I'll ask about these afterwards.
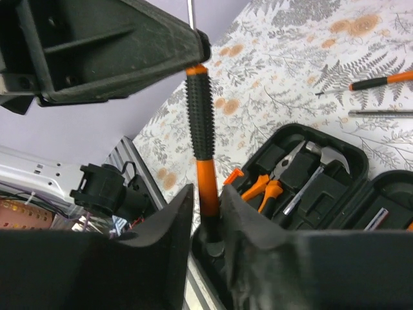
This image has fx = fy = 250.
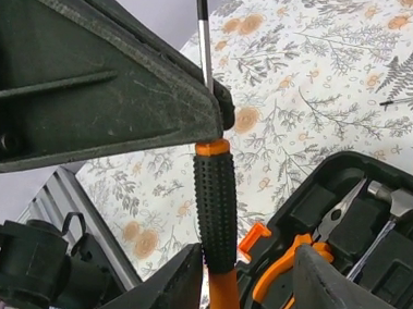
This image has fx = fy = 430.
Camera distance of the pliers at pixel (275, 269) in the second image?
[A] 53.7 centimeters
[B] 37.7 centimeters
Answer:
B
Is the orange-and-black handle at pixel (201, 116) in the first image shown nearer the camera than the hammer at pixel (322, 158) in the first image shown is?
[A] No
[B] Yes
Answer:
B
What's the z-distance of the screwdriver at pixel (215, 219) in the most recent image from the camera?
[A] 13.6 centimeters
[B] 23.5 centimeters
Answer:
A
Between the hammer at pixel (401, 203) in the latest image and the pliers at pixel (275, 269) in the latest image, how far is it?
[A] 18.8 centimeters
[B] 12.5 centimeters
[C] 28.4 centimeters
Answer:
B
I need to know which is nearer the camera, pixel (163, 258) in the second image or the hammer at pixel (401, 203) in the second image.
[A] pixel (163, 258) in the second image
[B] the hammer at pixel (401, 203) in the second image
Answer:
B
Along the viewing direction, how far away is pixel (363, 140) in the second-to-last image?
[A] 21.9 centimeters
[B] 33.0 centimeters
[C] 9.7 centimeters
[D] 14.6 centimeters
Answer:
B
